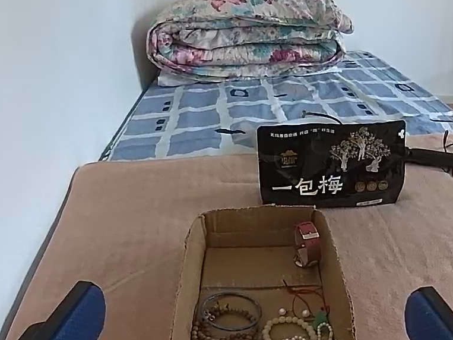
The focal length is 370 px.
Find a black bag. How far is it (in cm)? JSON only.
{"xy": [330, 171], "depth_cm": 56.3}
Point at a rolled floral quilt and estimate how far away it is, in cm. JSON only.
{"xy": [250, 31], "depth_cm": 122.1}
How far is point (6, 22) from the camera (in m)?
0.429
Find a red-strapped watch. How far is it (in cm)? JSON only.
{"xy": [307, 245], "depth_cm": 43.8}
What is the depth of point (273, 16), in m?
1.163
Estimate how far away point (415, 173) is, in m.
0.667
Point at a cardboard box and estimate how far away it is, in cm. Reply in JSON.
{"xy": [185, 284], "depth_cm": 40.0}
